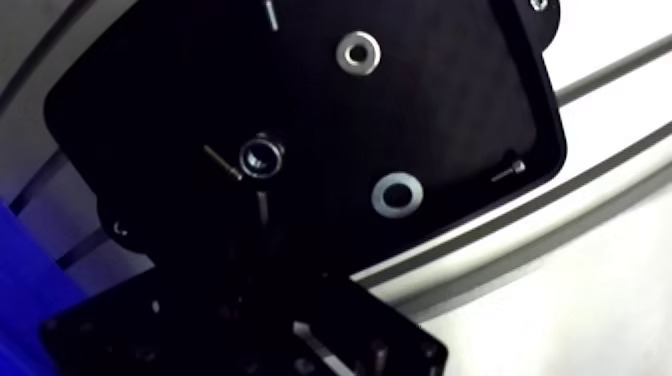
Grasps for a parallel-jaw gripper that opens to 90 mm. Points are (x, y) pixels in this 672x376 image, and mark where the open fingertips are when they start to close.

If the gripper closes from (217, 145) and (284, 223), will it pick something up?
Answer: No

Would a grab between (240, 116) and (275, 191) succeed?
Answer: Yes

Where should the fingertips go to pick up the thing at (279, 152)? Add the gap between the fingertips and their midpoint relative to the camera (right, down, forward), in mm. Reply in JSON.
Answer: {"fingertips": [[218, 113], [294, 198]], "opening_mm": 50, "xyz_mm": [-32, -18, 162]}

